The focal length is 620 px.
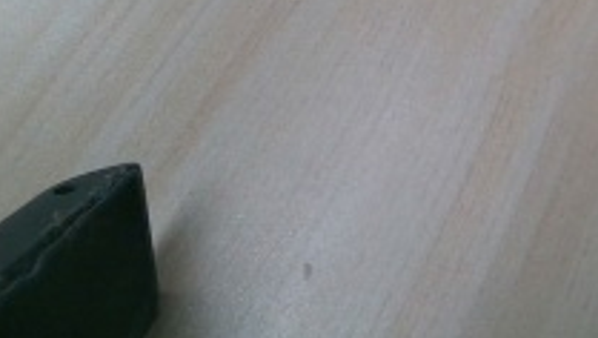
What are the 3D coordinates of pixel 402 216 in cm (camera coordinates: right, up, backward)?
(1.8, -0.8, -10.4)

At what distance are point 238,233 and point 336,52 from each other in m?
0.04

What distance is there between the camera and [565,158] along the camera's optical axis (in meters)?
0.10

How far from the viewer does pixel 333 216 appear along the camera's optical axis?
0.347 feet

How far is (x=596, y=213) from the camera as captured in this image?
0.326 ft

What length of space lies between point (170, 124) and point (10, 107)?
0.099 feet

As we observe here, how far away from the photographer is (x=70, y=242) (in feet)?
0.24

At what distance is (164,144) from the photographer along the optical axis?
115 millimetres

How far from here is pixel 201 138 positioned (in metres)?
0.12

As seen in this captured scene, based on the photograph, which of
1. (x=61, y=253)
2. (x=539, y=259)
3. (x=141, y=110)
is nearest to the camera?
(x=61, y=253)

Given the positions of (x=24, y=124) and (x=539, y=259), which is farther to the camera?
(x=24, y=124)

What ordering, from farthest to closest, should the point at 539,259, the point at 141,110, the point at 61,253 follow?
1. the point at 141,110
2. the point at 539,259
3. the point at 61,253

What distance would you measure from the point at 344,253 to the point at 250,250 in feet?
0.05

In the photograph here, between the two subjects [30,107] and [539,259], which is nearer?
[539,259]

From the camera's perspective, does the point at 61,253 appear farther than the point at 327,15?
No

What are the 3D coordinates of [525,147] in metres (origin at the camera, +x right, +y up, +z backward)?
(0.040, 0.004, -0.106)

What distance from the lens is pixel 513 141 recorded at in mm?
107

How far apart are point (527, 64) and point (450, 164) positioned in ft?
0.09

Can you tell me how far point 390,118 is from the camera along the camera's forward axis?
0.11 meters

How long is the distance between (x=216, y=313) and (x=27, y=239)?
37 millimetres

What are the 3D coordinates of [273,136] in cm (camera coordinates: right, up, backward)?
(-0.4, 0.6, -11.3)

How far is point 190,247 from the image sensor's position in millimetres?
107

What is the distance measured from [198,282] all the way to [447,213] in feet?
0.14
